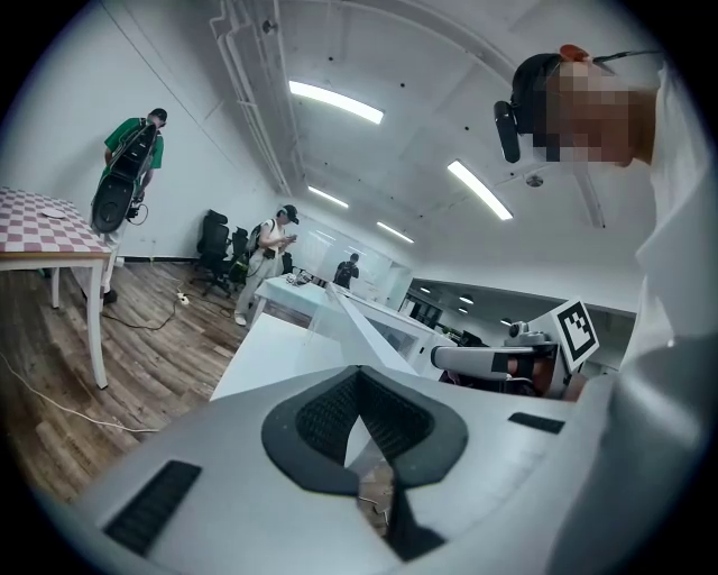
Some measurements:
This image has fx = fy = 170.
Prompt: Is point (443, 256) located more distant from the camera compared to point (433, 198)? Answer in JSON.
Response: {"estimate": true}

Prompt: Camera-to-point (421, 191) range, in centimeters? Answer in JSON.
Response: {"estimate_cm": 377}

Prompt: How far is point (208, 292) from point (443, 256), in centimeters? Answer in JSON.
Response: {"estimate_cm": 573}

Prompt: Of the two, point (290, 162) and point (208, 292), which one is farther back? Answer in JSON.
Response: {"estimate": "point (290, 162)"}

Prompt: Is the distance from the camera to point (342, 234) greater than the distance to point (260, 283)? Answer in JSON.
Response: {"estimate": true}

